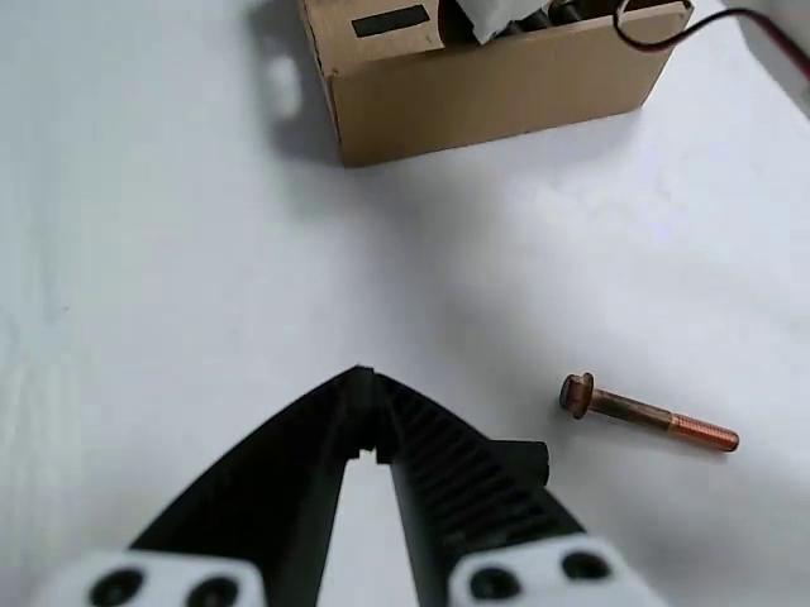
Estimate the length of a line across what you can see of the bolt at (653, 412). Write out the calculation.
Physical size ≈ 7.3 cm
Opposite edges: (560, 390), (733, 431)
Apparent size = sqrt((733 - 560)^2 + (431 - 390)^2) = 178 px
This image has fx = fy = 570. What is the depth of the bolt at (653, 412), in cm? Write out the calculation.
Depth = focal length * physical size / apparent size = 570 * 7.3 / 178 = 23.4 cm
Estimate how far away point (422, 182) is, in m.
0.322
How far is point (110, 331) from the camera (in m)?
0.278
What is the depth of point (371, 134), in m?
0.307
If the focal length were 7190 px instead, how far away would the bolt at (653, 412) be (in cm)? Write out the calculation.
Depth = focal length * physical size / apparent size = 7190 * 7.3 / 178 = 294.9 cm
